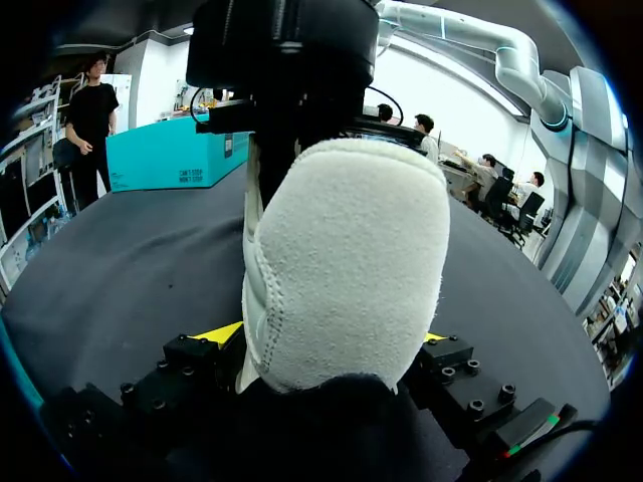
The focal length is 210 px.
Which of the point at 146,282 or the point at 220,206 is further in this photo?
the point at 220,206

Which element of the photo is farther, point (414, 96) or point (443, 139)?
point (443, 139)

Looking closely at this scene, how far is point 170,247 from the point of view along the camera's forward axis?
7.39 inches

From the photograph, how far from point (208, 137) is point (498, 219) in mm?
3756

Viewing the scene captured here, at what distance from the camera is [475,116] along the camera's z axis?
2556 millimetres

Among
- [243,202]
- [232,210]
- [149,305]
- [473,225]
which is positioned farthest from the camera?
[473,225]

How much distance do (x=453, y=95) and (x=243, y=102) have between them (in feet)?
13.559

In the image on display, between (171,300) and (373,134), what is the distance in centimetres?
18.7

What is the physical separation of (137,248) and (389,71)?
3.604m

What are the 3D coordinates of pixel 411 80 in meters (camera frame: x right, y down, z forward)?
(1.432, -2.584, 2.333)

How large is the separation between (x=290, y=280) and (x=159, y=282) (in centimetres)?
16.1

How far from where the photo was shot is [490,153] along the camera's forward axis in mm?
2876

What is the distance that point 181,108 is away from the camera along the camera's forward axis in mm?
2242

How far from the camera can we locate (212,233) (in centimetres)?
22.1

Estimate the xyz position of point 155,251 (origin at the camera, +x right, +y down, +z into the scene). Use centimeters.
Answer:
(-17.6, 0.6, 17.7)

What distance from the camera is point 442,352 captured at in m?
0.063

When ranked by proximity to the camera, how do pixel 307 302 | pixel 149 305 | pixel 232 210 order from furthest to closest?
pixel 232 210, pixel 149 305, pixel 307 302

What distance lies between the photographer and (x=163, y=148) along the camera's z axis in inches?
11.33

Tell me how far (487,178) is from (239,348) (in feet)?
11.294

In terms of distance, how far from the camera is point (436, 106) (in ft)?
8.302

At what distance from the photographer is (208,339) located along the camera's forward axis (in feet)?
0.246

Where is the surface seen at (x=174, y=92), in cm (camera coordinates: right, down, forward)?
(-232.1, -244.7, 209.9)

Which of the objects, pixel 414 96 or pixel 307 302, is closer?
pixel 307 302
